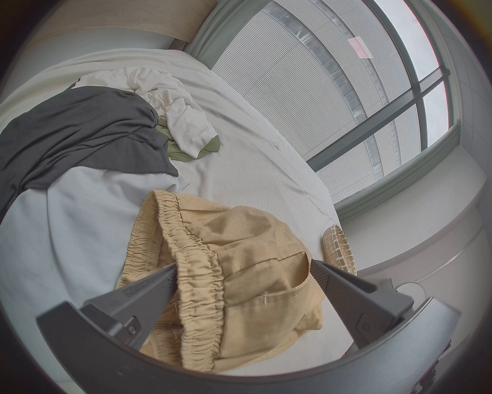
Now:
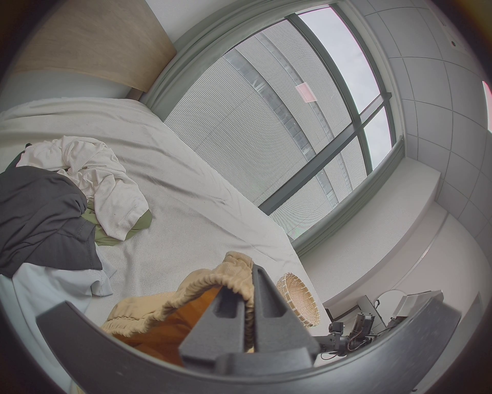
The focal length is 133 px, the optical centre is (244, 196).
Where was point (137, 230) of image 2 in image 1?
[207, 152]
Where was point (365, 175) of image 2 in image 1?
[418, 150]
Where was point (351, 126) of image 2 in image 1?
[410, 92]
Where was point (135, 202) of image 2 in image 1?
[206, 124]
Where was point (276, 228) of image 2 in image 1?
[321, 185]
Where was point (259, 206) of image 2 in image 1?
[306, 161]
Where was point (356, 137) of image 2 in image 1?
[414, 105]
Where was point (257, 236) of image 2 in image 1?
[307, 186]
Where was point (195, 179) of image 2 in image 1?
[250, 121]
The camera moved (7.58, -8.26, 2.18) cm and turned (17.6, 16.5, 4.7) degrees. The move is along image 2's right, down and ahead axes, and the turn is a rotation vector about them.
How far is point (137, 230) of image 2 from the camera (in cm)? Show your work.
In image 1: (207, 152)
Lens distortion: too large to triangulate
Estimated depth ~ 25.0 cm
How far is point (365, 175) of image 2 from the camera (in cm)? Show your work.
In image 1: (418, 150)
Lens distortion: too large to triangulate
Estimated depth ~ 149.4 cm
